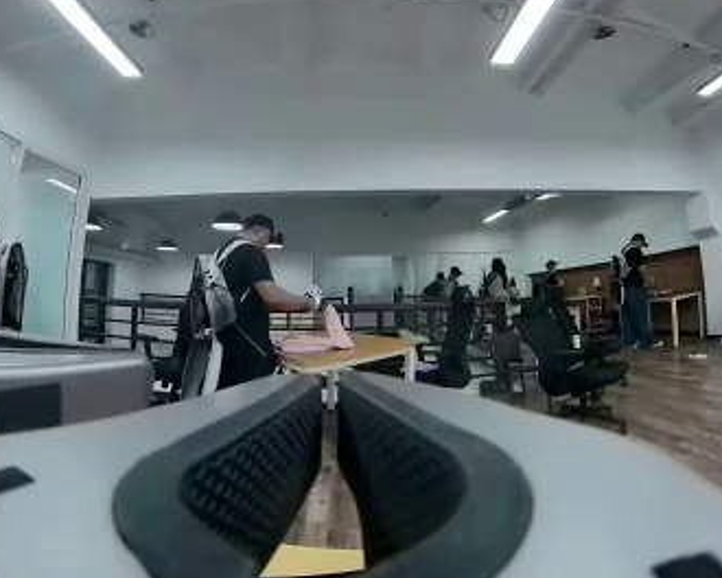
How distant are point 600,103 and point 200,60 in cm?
515.4

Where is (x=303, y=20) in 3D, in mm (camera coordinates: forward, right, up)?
(2484, -525, 2547)

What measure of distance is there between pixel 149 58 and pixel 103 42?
4.868ft

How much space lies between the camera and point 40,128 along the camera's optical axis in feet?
7.342

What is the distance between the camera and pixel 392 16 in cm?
248.6

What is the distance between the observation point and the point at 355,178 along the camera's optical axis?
10.857 ft

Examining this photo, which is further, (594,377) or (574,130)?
(574,130)

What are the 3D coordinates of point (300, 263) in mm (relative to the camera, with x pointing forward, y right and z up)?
(5392, -984, 398)

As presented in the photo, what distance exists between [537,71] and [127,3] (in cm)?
443.7

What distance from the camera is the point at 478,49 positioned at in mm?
2918

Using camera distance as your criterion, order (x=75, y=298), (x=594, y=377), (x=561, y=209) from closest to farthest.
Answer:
(x=594, y=377)
(x=75, y=298)
(x=561, y=209)

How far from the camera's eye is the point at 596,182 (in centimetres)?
348.5

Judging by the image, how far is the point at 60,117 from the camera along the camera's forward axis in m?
2.474

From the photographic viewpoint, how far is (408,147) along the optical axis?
336.5cm

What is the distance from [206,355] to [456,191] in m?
2.890

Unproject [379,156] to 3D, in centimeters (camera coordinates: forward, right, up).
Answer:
(333.8, 21.7, 139.8)

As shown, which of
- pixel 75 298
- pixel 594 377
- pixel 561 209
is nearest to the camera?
pixel 594 377

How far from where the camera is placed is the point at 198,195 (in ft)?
10.481

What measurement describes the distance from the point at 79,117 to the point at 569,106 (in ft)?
20.077

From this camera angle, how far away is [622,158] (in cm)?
351.2

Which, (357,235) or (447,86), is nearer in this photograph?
(447,86)

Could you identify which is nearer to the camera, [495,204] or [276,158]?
[276,158]

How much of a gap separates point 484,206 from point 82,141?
5.813 meters
